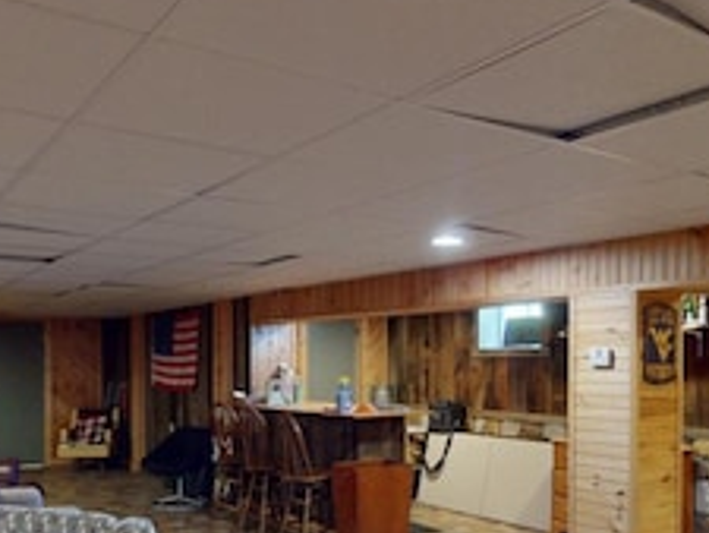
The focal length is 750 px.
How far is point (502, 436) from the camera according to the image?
24.9 feet

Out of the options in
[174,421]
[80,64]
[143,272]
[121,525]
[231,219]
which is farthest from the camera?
[174,421]

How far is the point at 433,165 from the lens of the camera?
282 centimetres

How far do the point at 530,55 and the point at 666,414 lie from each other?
3.36 m

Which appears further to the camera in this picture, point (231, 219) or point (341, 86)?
point (231, 219)

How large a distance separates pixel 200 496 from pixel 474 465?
3026mm

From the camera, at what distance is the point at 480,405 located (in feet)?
27.5

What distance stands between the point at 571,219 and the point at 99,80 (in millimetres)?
2583

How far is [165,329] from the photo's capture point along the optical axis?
1000 centimetres

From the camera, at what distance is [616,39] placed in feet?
5.79

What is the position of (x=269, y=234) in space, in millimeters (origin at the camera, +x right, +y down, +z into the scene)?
(-479, -143, 4274)

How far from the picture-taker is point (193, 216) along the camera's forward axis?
373 cm

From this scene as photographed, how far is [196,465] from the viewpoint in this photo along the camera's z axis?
802 cm

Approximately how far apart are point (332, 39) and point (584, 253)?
3.33 meters

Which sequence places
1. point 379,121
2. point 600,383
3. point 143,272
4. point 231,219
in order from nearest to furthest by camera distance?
1. point 379,121
2. point 231,219
3. point 600,383
4. point 143,272

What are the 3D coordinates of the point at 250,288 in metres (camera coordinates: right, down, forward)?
(-1.00, 0.26, 7.21)

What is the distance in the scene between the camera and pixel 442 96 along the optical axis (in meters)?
2.12

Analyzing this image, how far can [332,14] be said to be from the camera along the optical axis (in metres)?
1.64

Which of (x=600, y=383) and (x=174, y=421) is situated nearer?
(x=600, y=383)

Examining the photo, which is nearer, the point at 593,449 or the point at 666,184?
the point at 666,184

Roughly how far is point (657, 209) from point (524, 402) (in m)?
4.68

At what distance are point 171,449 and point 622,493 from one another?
215 inches

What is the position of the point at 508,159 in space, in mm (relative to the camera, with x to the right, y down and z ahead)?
(552, -360, 2772)
